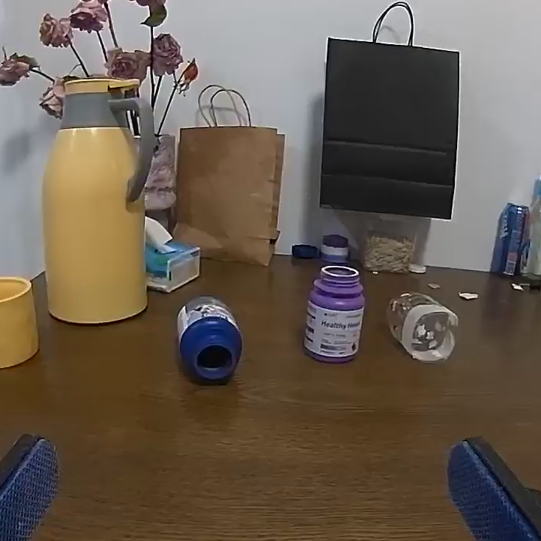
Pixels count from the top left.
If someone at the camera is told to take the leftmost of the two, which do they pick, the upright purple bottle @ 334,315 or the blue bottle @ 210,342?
The blue bottle
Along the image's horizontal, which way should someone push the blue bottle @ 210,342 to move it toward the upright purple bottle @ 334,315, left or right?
Right
